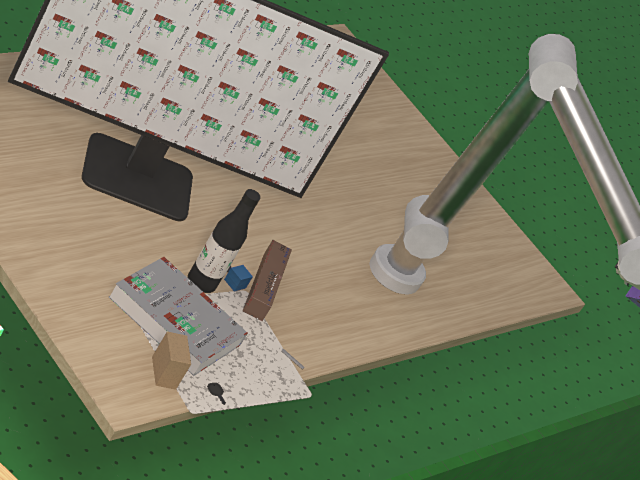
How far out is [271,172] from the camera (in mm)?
3671

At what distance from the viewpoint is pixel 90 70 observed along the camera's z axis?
11.585 feet

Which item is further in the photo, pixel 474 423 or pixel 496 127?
pixel 474 423

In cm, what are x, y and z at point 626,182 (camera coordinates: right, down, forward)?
(56.9, -10.7, 351.2)

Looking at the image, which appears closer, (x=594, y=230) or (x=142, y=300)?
(x=142, y=300)

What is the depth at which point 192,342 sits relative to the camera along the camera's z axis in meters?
3.365

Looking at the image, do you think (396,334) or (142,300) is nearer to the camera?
(142,300)

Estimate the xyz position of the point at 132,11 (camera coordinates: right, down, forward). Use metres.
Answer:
(-0.342, -0.416, 3.447)

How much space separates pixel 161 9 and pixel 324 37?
0.991 feet

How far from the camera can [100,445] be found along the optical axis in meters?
4.033

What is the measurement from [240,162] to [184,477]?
79.6cm

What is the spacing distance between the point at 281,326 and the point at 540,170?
7.373 ft

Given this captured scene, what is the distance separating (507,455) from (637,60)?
3.446 m

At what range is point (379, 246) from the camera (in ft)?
12.603

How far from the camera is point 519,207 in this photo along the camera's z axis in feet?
17.916

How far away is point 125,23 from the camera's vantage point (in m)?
3.464

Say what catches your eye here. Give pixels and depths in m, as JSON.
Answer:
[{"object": "bottle", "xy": [223, 245], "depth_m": 3.465}, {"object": "box", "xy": [267, 280], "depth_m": 3.578}]

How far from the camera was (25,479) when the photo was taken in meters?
3.870
